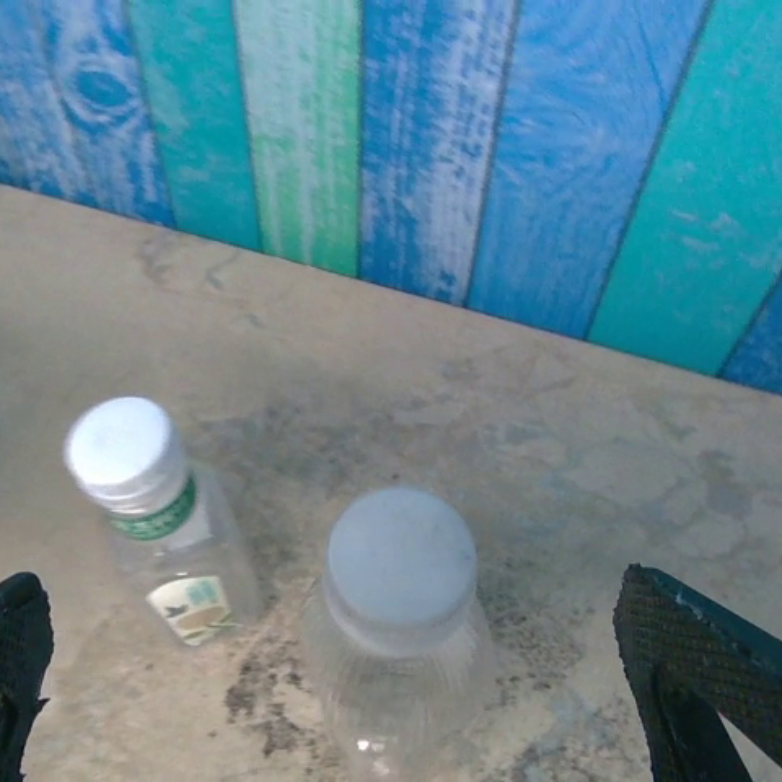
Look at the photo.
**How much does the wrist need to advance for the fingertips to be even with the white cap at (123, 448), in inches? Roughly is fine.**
About 5 inches.

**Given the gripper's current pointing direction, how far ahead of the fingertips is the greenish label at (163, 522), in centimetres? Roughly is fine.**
Something like 13 centimetres.

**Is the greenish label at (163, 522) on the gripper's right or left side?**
Left, no doubt.

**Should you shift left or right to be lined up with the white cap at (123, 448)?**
From what I can see, left.

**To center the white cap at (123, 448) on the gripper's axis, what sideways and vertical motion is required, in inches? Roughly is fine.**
The alignment correction needed for the white cap at (123, 448) in gripper coordinates is 3 inches to the left and 2 inches down.

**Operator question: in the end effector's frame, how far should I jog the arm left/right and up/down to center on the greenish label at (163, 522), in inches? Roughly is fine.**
Move 3 inches to the left and 4 inches down.

